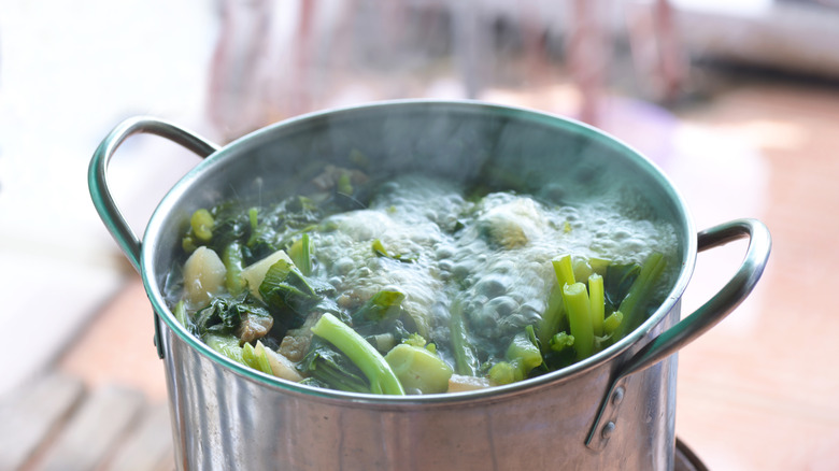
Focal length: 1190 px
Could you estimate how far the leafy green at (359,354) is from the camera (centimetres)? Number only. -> 53.0
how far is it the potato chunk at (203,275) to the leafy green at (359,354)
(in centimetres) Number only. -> 11.2
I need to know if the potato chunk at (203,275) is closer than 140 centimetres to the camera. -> yes
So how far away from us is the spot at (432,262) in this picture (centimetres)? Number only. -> 61.7
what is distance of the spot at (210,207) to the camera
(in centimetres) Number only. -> 63.6
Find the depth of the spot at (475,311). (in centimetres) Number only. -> 58.2
